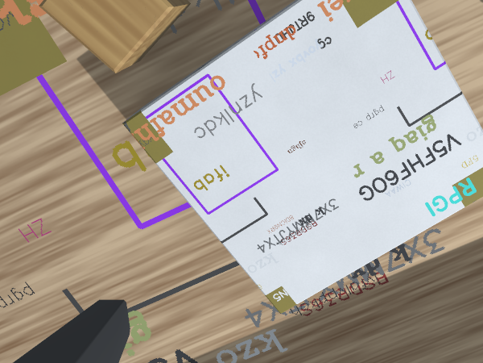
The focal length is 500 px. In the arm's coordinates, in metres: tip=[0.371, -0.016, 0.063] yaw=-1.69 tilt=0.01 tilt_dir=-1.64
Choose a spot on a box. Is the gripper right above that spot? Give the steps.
Box: pixel (322, 137)
Where the gripper would land: (312, 151)
Error right in the picture: about 0.004 m
Error up in the picture: about 0.007 m
Picture right, in the arm's axes = (cos(yaw), sin(yaw)) = (cos(-1.69), sin(-1.69)) = (-0.119, -0.993)
Picture up, in the arm's axes = (-sin(yaw), cos(yaw)) = (0.993, -0.119)
Move = error right * picture right + error up * picture up = 0.004 * (-0.119, -0.993) + 0.007 * (0.993, -0.119) = (0.006, -0.005) m
New position = tip + move = (0.371, -0.016) + (0.006, -0.005) = (0.377, -0.021) m
Distance to move = sqrt(0.006^2 + (-0.005)^2) = 0.008 m
Lined up (within 0.02 m)? 0.008 < 0.02, so yes
